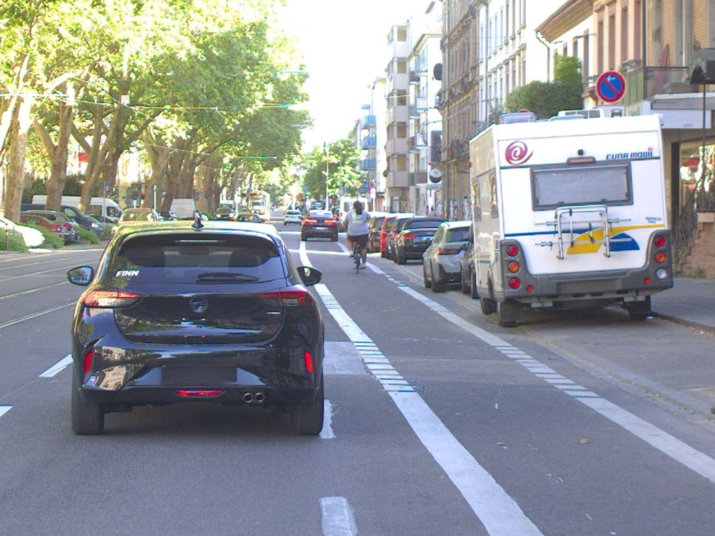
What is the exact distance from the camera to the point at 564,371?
21485 millimetres

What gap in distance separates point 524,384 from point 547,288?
842 cm

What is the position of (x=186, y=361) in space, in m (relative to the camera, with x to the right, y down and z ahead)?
(-1.07, 0.58, 13.23)

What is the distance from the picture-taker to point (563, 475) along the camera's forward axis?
1262 centimetres

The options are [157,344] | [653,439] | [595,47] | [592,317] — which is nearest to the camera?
[157,344]

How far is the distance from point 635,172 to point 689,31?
25.7 metres

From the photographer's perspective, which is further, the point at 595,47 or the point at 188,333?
the point at 595,47

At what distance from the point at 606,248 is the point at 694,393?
31.4 feet

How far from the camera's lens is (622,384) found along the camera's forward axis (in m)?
19.9

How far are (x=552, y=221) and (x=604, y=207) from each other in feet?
2.31

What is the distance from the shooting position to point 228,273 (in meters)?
13.5

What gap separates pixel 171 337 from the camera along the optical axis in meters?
13.3

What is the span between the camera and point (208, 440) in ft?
46.0

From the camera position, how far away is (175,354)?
13.2 meters

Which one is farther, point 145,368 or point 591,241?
point 591,241

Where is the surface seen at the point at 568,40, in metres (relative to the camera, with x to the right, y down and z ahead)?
(7.76, -8.32, 78.07)

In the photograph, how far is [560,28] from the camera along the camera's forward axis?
7808 centimetres

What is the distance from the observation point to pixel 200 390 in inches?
515

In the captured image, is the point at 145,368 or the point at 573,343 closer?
the point at 145,368

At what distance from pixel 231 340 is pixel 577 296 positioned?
1563cm

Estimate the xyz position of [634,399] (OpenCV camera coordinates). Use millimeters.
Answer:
(2393, 1128, 18395)

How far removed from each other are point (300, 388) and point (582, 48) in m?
62.2

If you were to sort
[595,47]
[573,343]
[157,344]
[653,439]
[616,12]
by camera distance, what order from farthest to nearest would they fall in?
[595,47] > [616,12] > [573,343] > [653,439] > [157,344]
